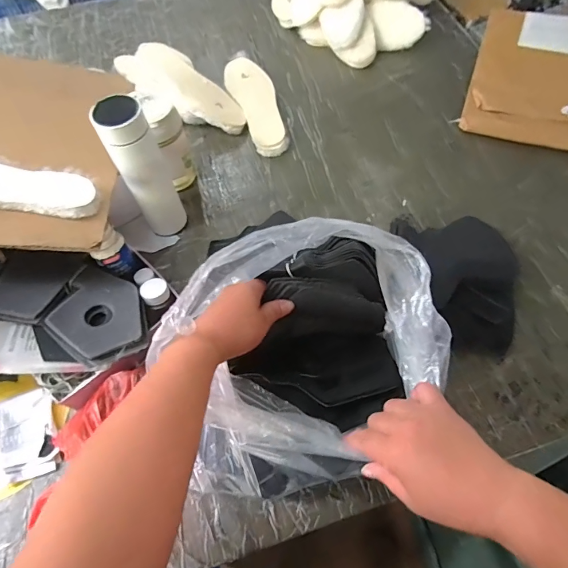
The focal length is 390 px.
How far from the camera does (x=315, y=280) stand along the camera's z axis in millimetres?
438

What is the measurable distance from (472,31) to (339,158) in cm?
45.7

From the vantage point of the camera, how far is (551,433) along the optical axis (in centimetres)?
50.2

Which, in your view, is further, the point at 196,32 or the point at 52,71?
the point at 196,32

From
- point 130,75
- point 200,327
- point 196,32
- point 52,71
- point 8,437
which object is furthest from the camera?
point 196,32

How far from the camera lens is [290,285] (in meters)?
0.42

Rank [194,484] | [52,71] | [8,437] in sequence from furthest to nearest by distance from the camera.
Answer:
1. [52,71]
2. [8,437]
3. [194,484]

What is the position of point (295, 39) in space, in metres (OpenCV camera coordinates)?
(0.026, -0.545, 0.880)

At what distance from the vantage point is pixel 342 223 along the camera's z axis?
1.221 ft

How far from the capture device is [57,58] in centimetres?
86.8

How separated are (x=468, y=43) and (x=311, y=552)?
4.251ft

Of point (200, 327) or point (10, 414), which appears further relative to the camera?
point (10, 414)

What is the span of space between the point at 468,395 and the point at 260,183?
482 mm

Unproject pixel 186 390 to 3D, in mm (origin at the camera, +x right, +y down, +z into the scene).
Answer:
(-78, 85, 316)

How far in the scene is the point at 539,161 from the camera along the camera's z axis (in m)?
0.70

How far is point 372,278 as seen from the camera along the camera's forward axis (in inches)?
16.79

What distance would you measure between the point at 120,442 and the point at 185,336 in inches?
4.00

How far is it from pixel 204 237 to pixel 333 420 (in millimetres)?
395

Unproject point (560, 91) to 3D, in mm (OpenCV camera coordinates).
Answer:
(492, -342, 700)

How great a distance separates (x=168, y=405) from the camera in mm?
299

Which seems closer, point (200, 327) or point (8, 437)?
point (200, 327)

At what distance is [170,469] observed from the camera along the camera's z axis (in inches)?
10.94

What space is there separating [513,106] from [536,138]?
0.228 ft
